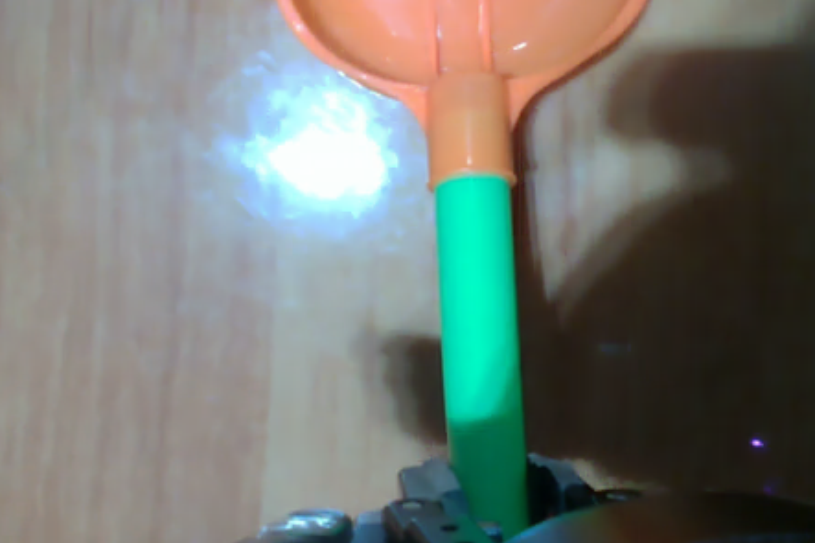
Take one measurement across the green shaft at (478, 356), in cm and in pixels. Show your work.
True span ≈ 1.6 cm
Opposite edges: (444, 359), (517, 354)
Span in the image = sqrt((517 - 444)^2 + (359 - 354)^2) = 73 px
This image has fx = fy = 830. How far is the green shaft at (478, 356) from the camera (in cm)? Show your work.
Distance from the camera = focal length * true span / span in the image = 830 * 1.6 / 73 = 18.2 cm
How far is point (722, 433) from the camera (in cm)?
26.6
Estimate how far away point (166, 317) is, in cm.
28.5
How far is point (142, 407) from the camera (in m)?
0.292
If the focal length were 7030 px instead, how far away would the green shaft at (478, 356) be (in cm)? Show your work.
Distance from the camera = focal length * true span / span in the image = 7030 * 1.6 / 73 = 154.1 cm
